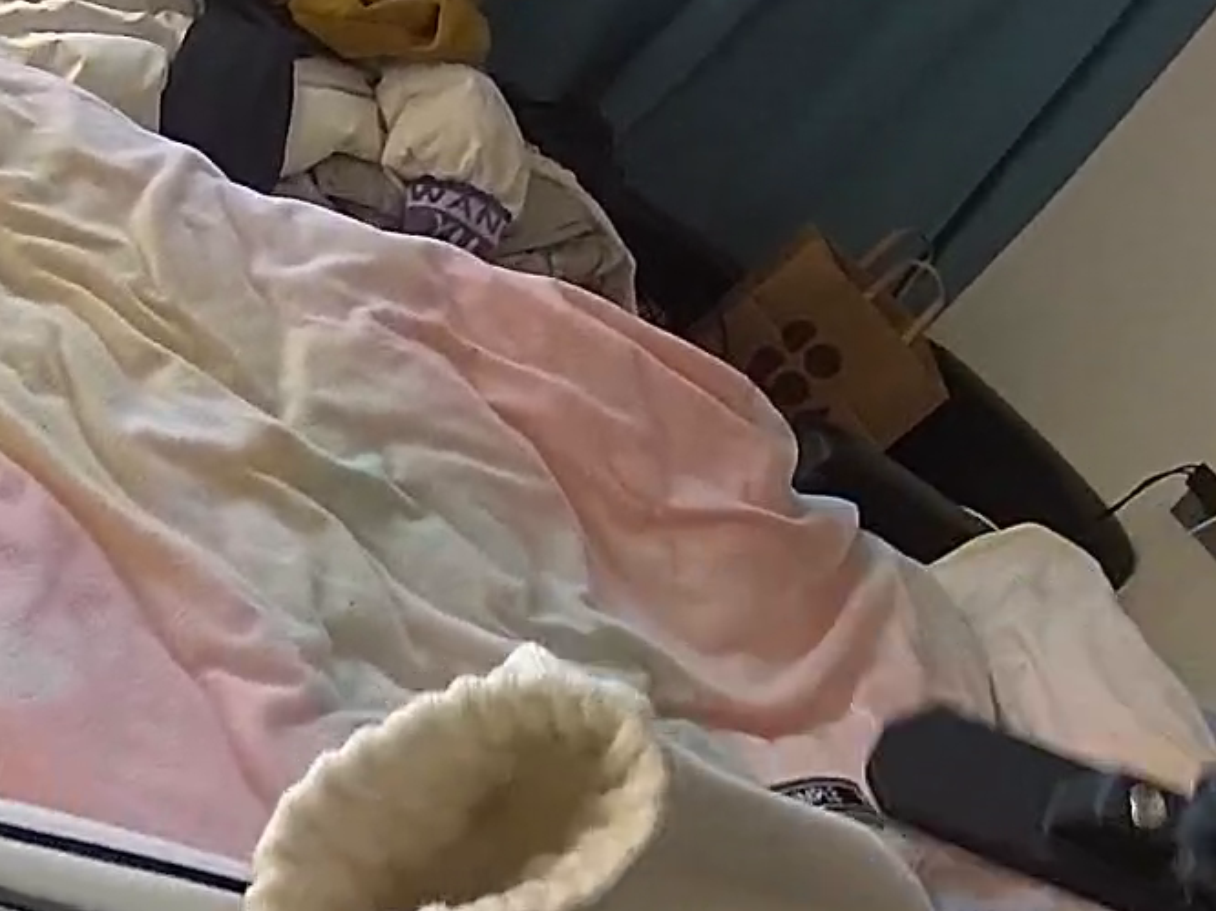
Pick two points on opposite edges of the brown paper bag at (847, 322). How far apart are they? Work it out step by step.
Physical size ≈ 30.1 cm
Edges: (775, 259), (941, 405)
Size in the image = √((941 − 775)² + (405 − 259)²) = 221 px
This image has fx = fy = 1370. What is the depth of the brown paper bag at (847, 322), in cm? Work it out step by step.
Distance = focal length × physical size / size in the image = 1370 × 30.1 / 221 = 186.6 cm
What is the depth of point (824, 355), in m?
1.79
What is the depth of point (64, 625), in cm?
33.4
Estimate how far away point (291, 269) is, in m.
0.57
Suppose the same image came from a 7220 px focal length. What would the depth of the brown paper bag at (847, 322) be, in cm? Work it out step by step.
Distance = focal length × physical size / size in the image = 7220 × 30.1 / 221 = 983.4 cm
